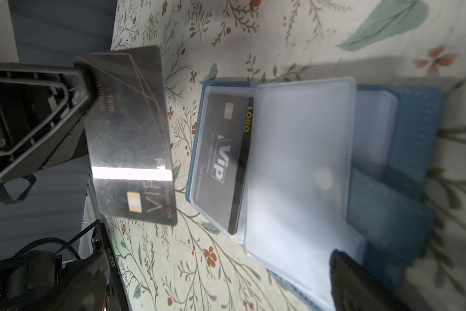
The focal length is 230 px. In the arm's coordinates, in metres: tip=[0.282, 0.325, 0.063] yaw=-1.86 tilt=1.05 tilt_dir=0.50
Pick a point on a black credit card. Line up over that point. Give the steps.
Black credit card: at (133, 134)
Spot straight below the gripper: (279, 246)
Error right in the image: about -0.036 m
Error up in the image: about 0.055 m
Image right, in the arm's axes = (cos(yaw), sin(yaw)) = (cos(-1.86), sin(-1.86)) = (-0.285, -0.958)
Image up, in the arm's axes = (-sin(yaw), cos(yaw)) = (0.958, -0.285)
Move = error right * image right + error up * image up = -0.036 * (-0.285, -0.958) + 0.055 * (0.958, -0.285) = (0.063, 0.019) m
Target = tip + move = (0.282, 0.325) + (0.063, 0.019) = (0.345, 0.344) m
Distance to move = sqrt(0.063^2 + 0.019^2) = 0.066 m
Lined up already (within 0.02 m)? 0.066 >= 0.02, so no
